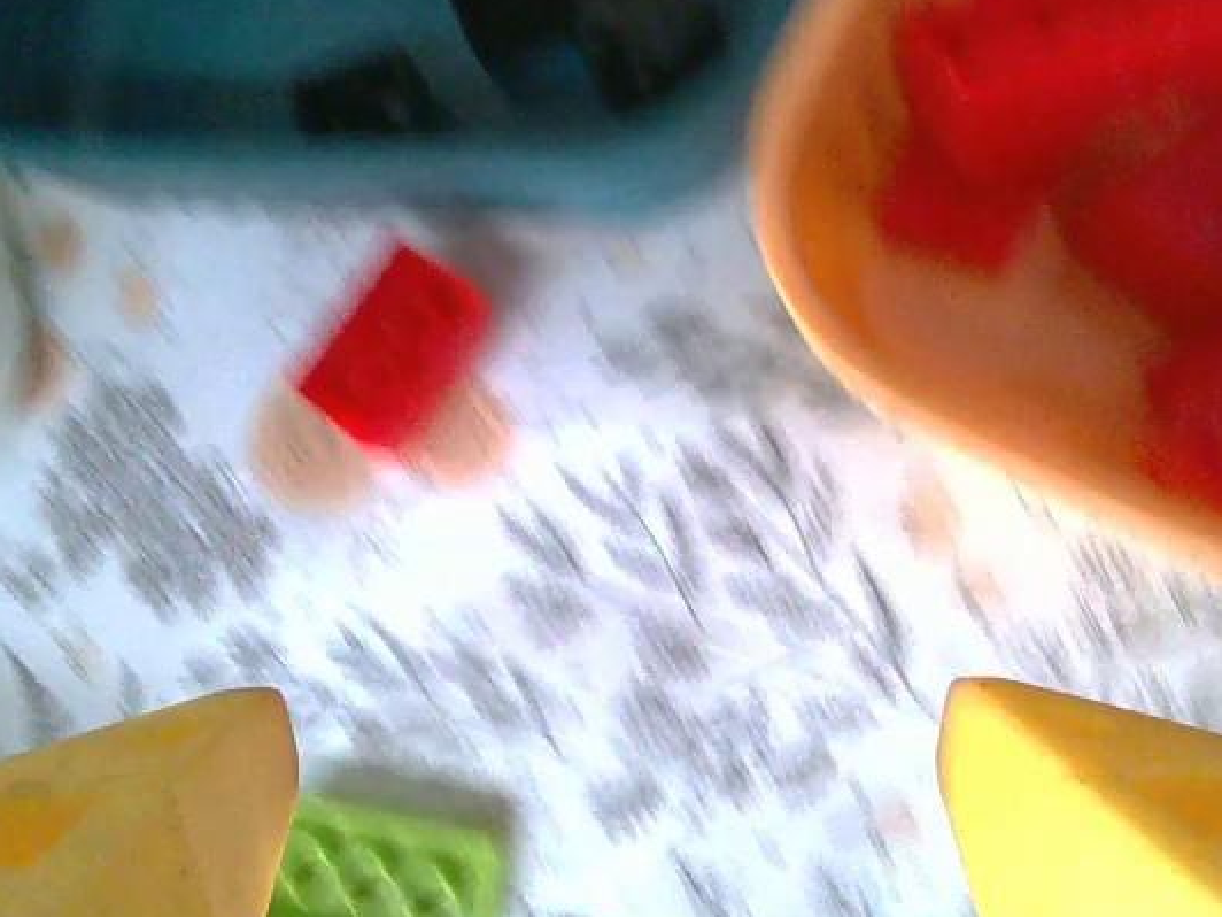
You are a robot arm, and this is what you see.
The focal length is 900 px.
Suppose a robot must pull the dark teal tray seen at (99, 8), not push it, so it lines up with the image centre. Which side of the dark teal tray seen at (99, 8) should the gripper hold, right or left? right
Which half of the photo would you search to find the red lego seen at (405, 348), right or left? left
